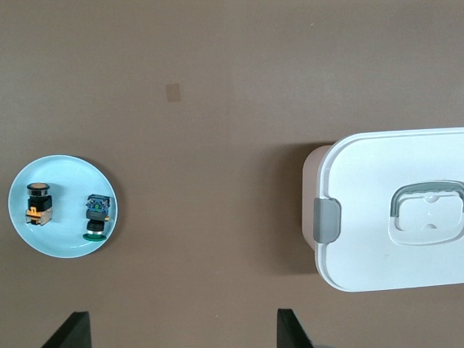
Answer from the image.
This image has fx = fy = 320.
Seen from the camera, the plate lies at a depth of 55.6 cm.
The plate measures 18.6 cm across.
